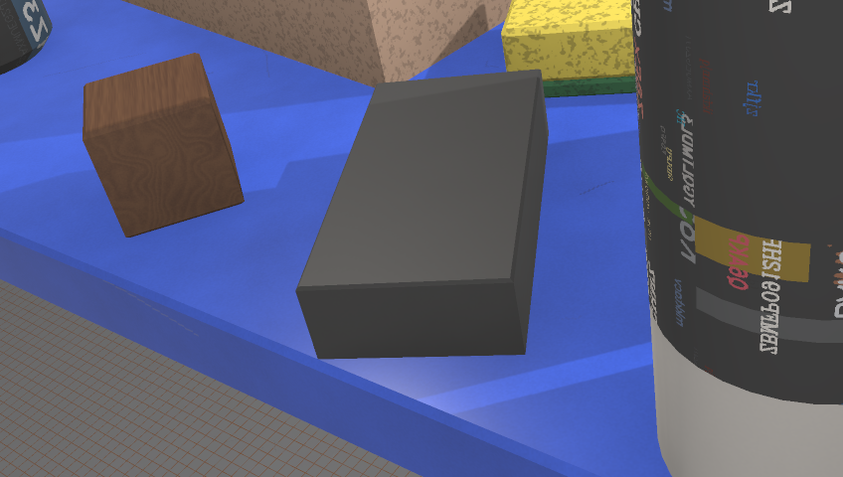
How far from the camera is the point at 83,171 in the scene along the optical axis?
0.365 m

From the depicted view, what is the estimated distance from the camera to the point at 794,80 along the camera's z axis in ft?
0.435

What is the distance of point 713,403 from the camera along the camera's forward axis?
0.179 meters

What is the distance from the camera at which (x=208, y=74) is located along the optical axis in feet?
1.357

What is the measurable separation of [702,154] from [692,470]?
0.077m

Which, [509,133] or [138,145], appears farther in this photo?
[138,145]

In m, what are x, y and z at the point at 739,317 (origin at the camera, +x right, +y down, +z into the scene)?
(0.052, 0.013, 0.162)

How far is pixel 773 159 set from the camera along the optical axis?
14.1cm

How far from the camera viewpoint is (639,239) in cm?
27.4

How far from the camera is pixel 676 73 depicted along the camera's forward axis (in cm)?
14.6

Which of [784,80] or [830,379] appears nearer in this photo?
[784,80]

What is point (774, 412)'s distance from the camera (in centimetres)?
17.1

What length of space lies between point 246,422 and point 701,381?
4.512 feet

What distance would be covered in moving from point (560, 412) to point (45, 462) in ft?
4.731

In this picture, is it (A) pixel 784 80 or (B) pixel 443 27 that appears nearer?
(A) pixel 784 80

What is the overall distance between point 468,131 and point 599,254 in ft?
0.173

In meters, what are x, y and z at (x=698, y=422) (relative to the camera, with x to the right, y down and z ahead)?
(0.052, 0.035, 0.186)
